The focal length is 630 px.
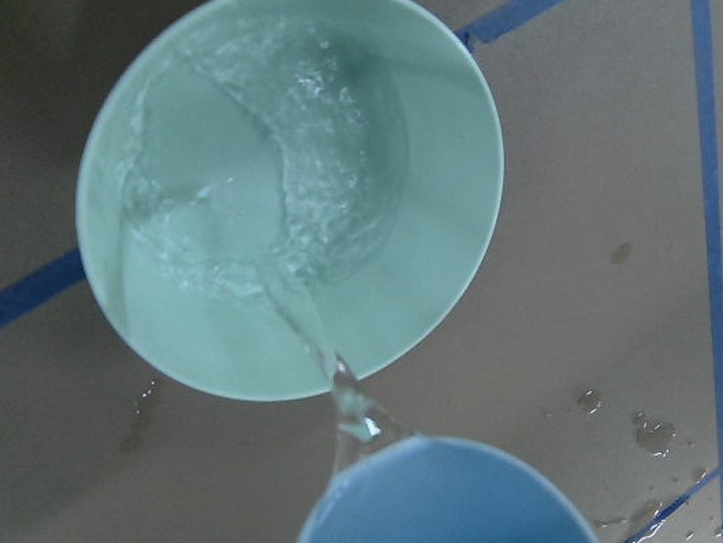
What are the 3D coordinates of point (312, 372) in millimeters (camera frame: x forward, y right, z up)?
(204, -16, -33)

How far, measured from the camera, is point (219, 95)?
0.19 m

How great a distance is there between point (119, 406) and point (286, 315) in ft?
0.22

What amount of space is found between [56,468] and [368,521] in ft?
0.44

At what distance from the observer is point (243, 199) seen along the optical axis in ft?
0.68

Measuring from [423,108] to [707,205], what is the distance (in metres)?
0.19

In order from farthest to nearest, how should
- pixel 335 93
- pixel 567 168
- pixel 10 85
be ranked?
pixel 567 168, pixel 335 93, pixel 10 85

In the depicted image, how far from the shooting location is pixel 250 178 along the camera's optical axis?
205mm

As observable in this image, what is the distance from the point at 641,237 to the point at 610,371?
0.264 ft

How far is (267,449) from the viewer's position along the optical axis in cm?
26.1

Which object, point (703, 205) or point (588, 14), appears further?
point (703, 205)

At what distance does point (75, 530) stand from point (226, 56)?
0.18m

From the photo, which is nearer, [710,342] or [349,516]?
[349,516]

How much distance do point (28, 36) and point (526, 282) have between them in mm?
207

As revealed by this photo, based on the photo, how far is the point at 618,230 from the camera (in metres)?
0.29

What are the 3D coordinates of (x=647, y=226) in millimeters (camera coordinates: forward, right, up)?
(298, 137, 22)

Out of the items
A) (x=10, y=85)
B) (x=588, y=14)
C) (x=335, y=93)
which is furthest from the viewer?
(x=588, y=14)

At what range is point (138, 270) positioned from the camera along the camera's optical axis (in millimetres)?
188

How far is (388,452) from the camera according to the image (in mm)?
154

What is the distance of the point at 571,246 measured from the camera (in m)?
0.28

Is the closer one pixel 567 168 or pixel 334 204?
pixel 334 204

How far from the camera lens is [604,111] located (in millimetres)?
257

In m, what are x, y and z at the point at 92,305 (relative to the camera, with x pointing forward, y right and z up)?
(0.205, -0.086, -0.011)
